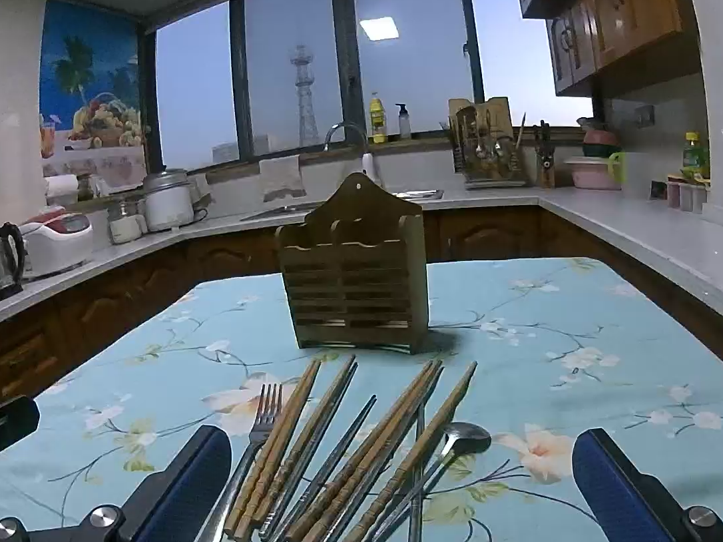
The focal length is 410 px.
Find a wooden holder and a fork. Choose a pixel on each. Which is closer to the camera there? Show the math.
Wooden holder: pixel (355, 264), depth ~ 41.0 cm
Fork: pixel (270, 395), depth ~ 36.3 cm
Compare the depths: 36.3 < 41.0
Closer: fork
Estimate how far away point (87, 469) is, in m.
0.251
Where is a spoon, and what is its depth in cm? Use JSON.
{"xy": [466, 437], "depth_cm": 27.6}
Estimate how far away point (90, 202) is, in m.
1.530
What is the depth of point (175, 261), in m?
1.526
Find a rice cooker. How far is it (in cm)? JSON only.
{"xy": [166, 191], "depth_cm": 175.0}
